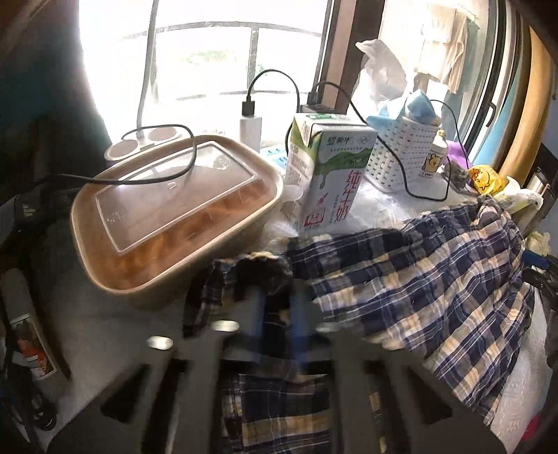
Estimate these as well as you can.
What's the distance from my viewpoint to the milk carton at (328, 178) in millimeters? No need to be exact. -> 175 mm.
For this image, determine the depth of the tan lidded food box at (167, 210). Use millimeters. No need to be exact. -> 127 mm.
Estimate the extra distance from the camera to pixel (204, 89) compared with pixel (203, 54). Use millimeters. No need to be exact. -> 229 mm.
